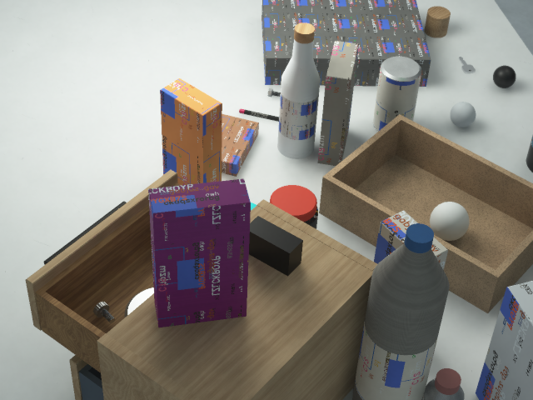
Q1. What's the as-the-crow-flies distance from the box at 191,133 to the bottle at 401,321? A rough figure will do.
A1. 0.5m

Q2. How far does pixel 187,176 lie from the point of view of this shot? A rough figure will do.
A2. 1.6m

Q3. If you measured straight from the block at 275,246 to pixel 477,210 with a ruler, what would you get? A rough figure will do.
A3. 0.5m

Q4. does the box at 191,133 exceed 0.66m in distance from the camera
A4. Yes

